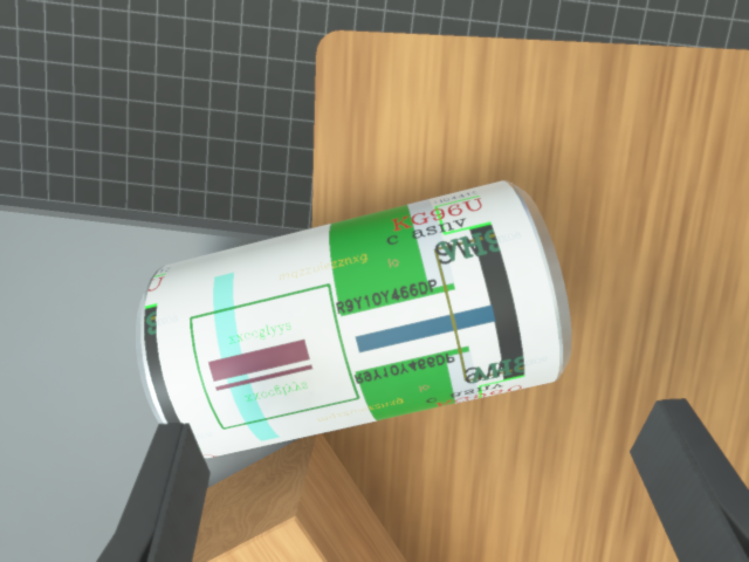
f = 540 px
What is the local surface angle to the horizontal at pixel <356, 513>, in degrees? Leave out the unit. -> 90
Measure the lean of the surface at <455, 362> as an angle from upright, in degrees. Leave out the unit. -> 74
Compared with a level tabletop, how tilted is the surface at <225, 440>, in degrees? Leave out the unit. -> 38
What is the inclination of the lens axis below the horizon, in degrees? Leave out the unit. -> 77
